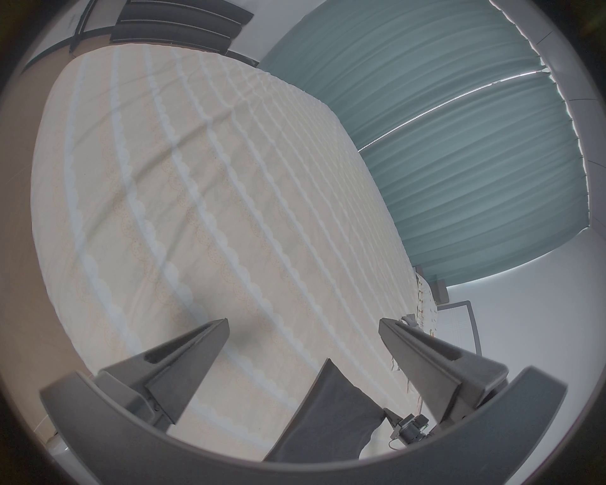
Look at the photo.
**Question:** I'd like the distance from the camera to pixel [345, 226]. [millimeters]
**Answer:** 480

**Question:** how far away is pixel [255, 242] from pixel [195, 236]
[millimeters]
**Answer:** 89

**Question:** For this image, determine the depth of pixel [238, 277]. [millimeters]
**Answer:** 209

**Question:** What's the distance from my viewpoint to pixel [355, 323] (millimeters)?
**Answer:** 374

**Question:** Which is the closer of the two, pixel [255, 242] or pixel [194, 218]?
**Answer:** pixel [194, 218]

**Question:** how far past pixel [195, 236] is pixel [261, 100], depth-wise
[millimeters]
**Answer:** 196

